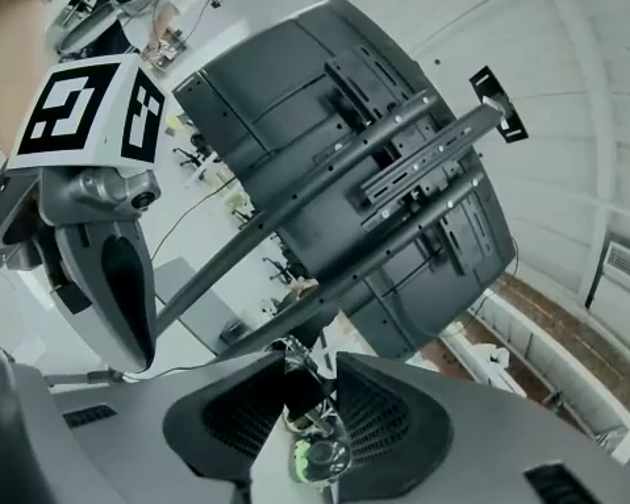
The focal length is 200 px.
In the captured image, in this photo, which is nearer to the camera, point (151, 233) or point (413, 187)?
point (413, 187)

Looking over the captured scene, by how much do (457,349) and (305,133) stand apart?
1929 millimetres

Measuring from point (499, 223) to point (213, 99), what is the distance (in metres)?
0.99

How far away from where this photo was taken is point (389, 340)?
0.56m

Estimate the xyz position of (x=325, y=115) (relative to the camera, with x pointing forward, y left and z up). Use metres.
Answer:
(0.463, -0.027, 0.361)

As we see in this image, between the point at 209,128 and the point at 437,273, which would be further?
the point at 437,273

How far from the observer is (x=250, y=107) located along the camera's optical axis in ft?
1.46

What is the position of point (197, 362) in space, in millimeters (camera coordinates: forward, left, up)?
(1013, 710, -667)

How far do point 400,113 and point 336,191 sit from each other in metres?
0.23

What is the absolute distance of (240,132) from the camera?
0.44 m

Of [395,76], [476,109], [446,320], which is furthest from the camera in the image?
[446,320]

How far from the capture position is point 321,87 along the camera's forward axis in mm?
449

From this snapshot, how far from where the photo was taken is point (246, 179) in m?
0.46

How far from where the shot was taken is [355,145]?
0.36 meters

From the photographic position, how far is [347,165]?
1.234 feet

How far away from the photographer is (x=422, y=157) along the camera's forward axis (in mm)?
408

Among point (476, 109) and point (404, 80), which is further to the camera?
point (404, 80)

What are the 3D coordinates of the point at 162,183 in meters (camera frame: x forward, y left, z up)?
(1.744, 1.611, 0.723)

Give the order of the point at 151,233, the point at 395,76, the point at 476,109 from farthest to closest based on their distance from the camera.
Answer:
1. the point at 151,233
2. the point at 395,76
3. the point at 476,109

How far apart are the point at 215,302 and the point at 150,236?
1095 mm

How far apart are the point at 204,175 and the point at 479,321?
416.6 cm

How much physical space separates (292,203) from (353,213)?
0.17 meters

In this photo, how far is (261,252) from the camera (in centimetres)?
305.0
